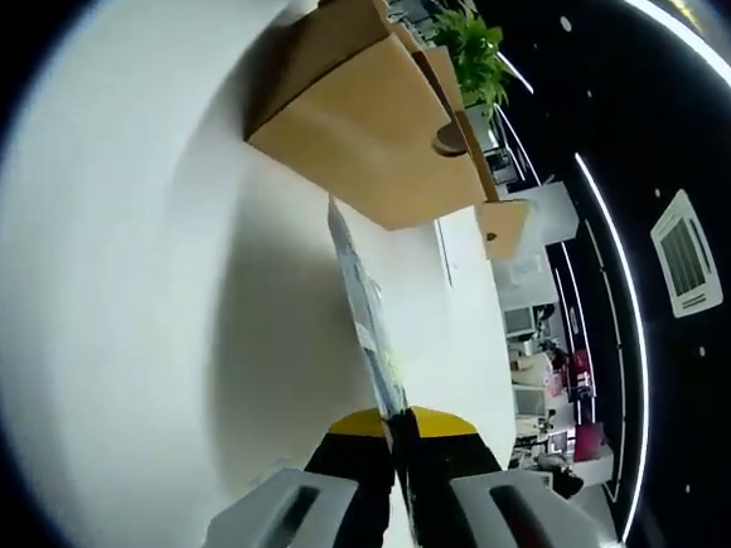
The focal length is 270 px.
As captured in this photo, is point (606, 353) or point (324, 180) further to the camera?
point (606, 353)

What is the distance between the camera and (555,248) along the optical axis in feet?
14.44

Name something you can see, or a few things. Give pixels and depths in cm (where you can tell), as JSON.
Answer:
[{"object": "green plant", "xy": [473, 44]}, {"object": "table", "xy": [158, 296]}, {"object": "box", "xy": [359, 107], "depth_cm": 11.0}, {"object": "thin flat packet", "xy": [362, 296]}]

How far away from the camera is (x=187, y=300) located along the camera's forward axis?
86 mm

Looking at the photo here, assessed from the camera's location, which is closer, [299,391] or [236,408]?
[236,408]

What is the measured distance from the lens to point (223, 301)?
0.10 metres

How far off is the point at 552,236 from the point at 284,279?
5833mm

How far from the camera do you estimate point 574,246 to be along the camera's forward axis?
13.096 feet

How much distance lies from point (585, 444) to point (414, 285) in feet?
11.90

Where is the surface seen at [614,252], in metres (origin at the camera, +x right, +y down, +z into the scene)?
(3.880, -0.418, 2.790)

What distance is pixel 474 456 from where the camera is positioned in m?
0.06

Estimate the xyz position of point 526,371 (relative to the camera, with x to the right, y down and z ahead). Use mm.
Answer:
(1424, 862, 1942)

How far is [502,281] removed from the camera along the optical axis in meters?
0.95

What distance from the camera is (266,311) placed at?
11.7 centimetres

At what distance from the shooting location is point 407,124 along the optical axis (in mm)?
121

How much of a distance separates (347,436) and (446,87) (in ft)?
1.60

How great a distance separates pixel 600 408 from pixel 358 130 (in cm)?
565.9

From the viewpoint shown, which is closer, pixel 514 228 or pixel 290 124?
pixel 290 124
